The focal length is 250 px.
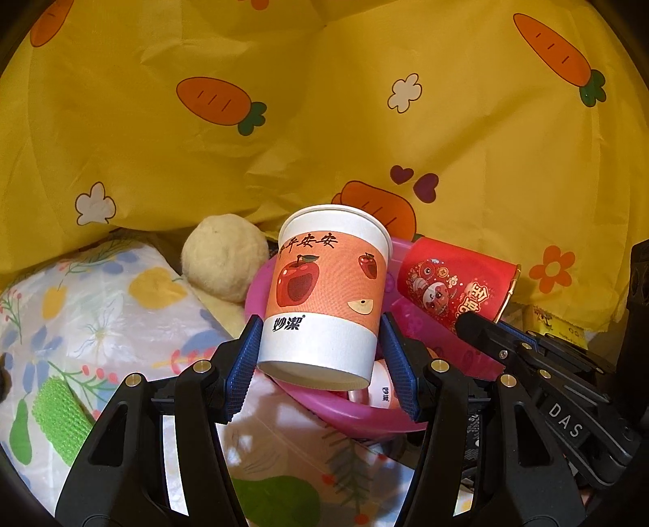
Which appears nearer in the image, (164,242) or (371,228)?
(371,228)

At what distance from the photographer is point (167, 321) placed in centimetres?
22.7

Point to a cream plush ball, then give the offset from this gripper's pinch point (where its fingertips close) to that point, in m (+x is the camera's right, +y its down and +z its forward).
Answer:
(223, 255), offset (-0.134, -0.039, 0.190)

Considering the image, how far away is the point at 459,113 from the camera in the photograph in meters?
0.260

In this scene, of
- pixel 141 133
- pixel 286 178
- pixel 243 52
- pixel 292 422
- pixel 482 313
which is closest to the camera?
pixel 482 313

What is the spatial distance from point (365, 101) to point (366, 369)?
1.287 feet

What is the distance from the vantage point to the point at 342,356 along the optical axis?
0.294ft

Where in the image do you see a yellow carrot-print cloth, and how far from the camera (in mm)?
[284, 121], 410 mm

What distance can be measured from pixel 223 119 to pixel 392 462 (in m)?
0.503

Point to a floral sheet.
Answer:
[101,303]

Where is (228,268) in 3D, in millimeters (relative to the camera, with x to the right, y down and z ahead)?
(-126, 14, 323)

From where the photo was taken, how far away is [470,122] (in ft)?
0.847

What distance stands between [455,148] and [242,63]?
358 millimetres

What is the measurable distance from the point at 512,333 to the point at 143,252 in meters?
0.420

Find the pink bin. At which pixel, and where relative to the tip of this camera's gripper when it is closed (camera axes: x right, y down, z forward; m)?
[349,410], offset (0.016, 0.049, -0.012)

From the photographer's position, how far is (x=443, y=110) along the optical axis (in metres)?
0.269

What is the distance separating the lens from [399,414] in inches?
4.54

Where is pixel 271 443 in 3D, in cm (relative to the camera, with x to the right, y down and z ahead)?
(-3.9, 14.6, 15.1)

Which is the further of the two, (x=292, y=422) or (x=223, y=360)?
(x=292, y=422)

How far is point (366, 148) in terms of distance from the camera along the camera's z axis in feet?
1.194

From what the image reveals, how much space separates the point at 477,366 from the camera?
6.81 inches
